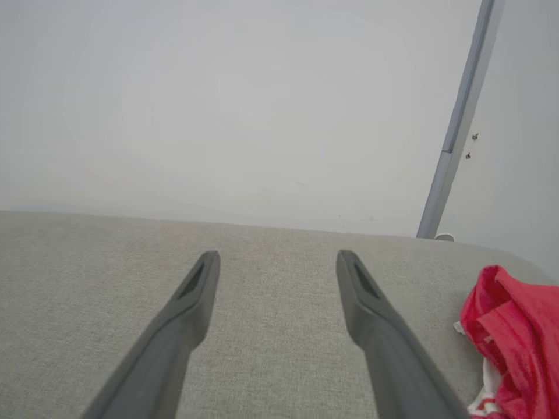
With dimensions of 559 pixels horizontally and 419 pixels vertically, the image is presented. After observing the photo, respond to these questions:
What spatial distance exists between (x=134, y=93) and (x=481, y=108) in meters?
0.625

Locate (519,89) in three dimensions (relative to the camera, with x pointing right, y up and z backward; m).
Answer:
(0.401, 0.201, -0.480)

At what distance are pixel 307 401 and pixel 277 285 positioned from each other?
0.122m

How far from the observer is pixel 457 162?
54.7 cm

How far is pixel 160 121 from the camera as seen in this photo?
1.822 feet

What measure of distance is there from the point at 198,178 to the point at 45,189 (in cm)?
37.7

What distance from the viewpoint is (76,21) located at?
477mm

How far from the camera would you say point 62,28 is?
0.483 metres

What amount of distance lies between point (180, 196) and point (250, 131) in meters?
0.217

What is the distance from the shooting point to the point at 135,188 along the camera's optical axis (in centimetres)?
62.7

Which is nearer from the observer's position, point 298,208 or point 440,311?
point 440,311

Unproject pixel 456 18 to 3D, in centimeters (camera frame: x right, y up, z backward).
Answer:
(27.3, 29.5, -44.0)

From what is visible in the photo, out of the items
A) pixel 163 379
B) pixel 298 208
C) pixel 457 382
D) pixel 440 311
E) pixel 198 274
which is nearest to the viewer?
pixel 163 379

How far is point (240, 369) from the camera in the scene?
224mm

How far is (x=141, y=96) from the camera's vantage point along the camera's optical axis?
536mm

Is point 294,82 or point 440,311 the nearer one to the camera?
point 440,311

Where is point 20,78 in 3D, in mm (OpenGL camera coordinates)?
(-506, 258, -532)

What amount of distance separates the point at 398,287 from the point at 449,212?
1.191ft

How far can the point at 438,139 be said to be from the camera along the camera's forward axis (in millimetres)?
528

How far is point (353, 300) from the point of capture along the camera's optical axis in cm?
8.6

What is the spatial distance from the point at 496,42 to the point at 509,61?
0.132 ft

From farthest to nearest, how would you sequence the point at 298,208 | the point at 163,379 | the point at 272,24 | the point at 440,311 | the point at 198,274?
1. the point at 298,208
2. the point at 272,24
3. the point at 440,311
4. the point at 198,274
5. the point at 163,379

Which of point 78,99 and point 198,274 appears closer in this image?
point 198,274
